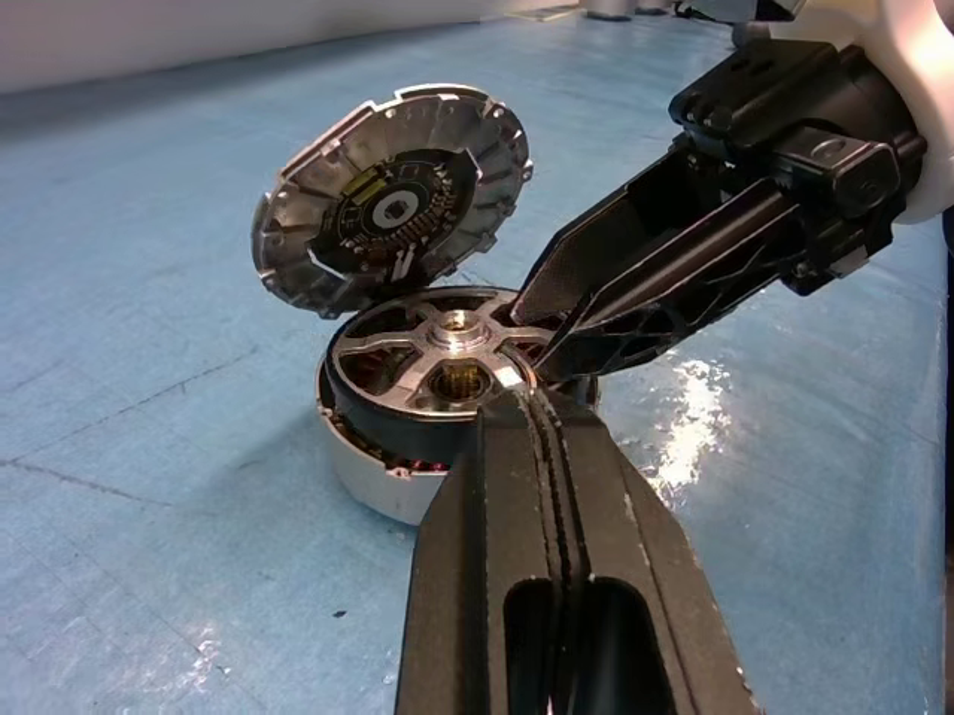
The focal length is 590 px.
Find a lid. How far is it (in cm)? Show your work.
Location: (406, 189)
Edge pixels: (263, 282), (515, 118)
Span in pixels = sqrt((515 - 263)^2 + (282 - 118)^2) = 301 px
Physical span: about 8.7 cm
Distance from the camera = focal length * physical span / span in pixels = 590 * 8.7 / 301 = 17.1 cm
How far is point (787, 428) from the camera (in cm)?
23.1
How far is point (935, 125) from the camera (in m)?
0.132
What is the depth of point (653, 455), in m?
0.216
